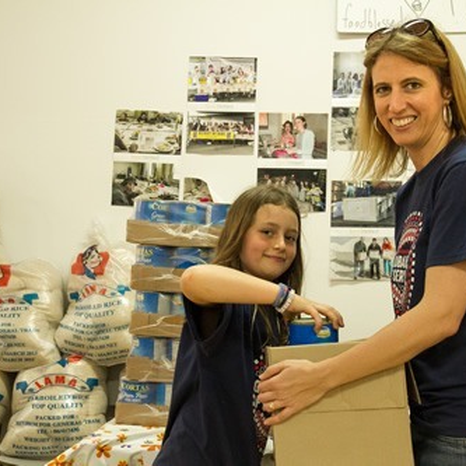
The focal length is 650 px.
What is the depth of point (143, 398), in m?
2.066
